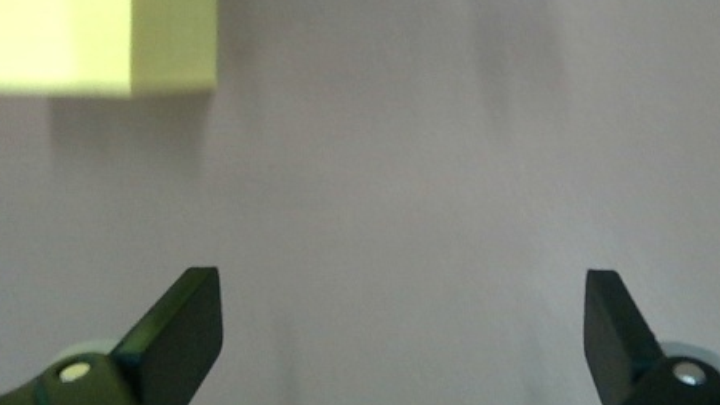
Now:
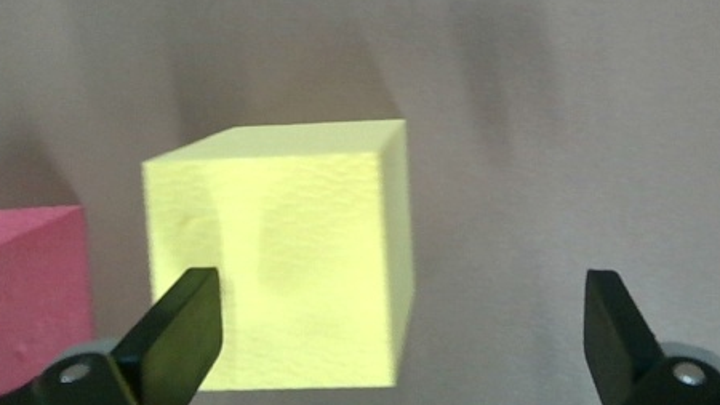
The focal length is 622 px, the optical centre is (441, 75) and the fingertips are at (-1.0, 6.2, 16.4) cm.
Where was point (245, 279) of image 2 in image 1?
out of view
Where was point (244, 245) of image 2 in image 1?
out of view
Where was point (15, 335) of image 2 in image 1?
out of view
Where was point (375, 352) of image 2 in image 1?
[118, 62]
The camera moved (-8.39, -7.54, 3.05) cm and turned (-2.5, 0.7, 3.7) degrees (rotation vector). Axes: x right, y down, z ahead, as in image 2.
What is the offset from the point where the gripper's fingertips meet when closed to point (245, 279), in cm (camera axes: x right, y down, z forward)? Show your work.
Match in image 1: out of view, so can't triangulate
Estimated depth ~ 15.5 cm
Right of the camera = (x - centre x) * depth / focal length = (245 - 441) * 15.5 / 622 = -4.9 cm
Down from the camera = (y - centre y) * depth / focal length = (279 - 75) * 15.5 / 622 = 5.1 cm
From the fingertips = (right, down, depth) - fingertips = (-4.9, 5.1, 15.5) - (-1.0, 6.2, 16.4) = (-3.9, -1.1, -0.9) cm
If I closed now, would that point be between the fingertips? maybe
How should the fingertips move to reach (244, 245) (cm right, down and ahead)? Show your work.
Match in image 1: out of view, so can't triangulate
Estimated depth ~ 15.4 cm
Right of the camera = (x - centre x) * depth / focal length = (244 - 441) * 15.4 / 622 = -4.9 cm
Down from the camera = (y - centre y) * depth / focal length = (245 - 75) * 15.4 / 622 = 4.2 cm
From the fingertips = (right, down, depth) - fingertips = (-4.9, 4.2, 15.4) - (-1.0, 6.2, 16.4) = (-3.9, -2.0, -1.0) cm
If I closed now, would that point be between the fingertips? no
